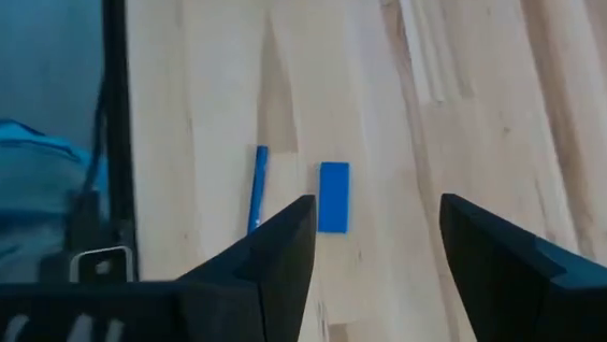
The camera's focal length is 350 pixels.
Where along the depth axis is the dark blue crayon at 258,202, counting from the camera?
Roughly 257 mm
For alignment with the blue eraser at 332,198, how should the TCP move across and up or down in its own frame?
Left: 23 mm / down: 66 mm
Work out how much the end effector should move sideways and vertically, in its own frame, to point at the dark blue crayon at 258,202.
Left: 78 mm / down: 72 mm
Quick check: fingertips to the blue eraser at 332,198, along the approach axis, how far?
Roughly 128 mm
